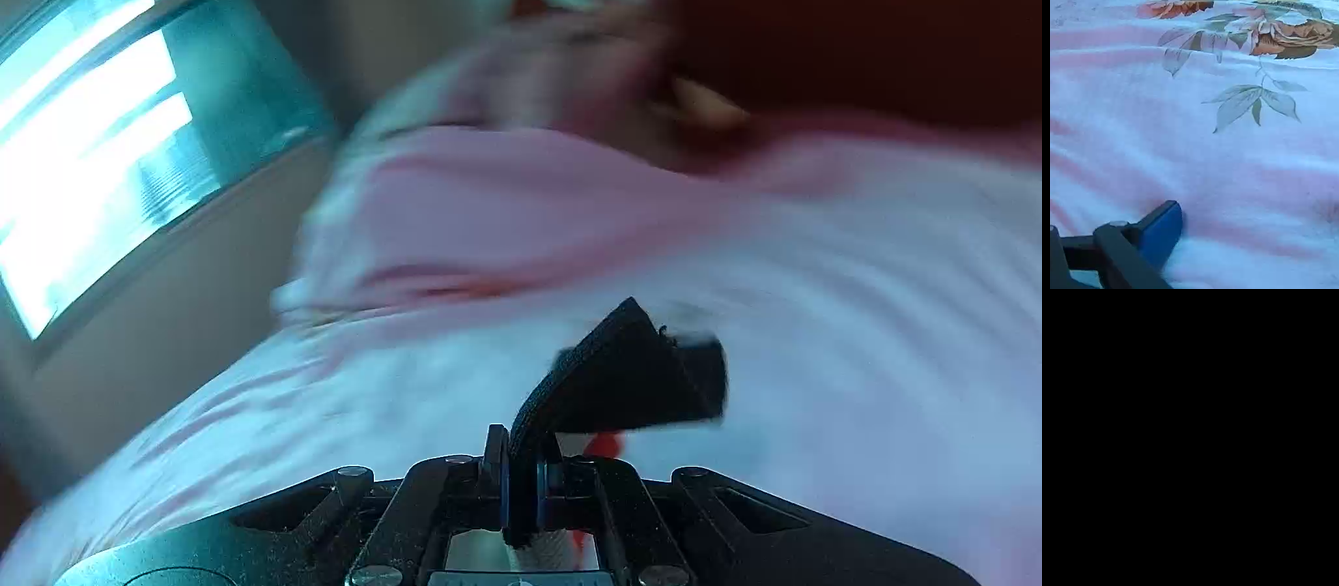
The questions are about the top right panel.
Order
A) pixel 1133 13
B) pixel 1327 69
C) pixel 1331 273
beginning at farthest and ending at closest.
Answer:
pixel 1133 13, pixel 1327 69, pixel 1331 273

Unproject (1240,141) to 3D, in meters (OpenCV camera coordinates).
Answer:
(0.024, -0.002, 0.175)

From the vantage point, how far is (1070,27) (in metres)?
0.339

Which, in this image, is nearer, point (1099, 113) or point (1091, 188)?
point (1091, 188)

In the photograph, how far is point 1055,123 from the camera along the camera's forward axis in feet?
0.667

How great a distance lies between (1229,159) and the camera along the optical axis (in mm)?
165

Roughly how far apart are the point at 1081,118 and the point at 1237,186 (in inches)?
4.37

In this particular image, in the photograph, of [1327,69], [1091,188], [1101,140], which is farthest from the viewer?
[1327,69]

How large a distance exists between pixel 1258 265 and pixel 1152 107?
12.2 centimetres

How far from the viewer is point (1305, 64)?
0.238 meters

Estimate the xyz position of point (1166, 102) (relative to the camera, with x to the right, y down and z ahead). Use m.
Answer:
(-0.018, -0.026, 0.209)

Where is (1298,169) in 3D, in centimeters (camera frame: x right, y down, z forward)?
(4.9, 1.2, 15.4)

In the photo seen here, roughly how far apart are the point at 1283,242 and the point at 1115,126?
11.7 centimetres

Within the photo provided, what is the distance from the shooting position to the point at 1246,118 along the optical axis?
0.624 feet

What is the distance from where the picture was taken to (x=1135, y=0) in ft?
1.327

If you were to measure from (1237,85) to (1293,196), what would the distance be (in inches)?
3.90

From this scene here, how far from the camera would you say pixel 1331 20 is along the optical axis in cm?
31.9

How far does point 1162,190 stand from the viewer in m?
0.152

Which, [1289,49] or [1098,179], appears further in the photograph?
[1289,49]

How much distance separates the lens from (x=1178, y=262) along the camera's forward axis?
122 millimetres

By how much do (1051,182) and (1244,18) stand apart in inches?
9.80

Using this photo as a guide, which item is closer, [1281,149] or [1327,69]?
[1281,149]

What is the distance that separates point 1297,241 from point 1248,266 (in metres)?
0.022
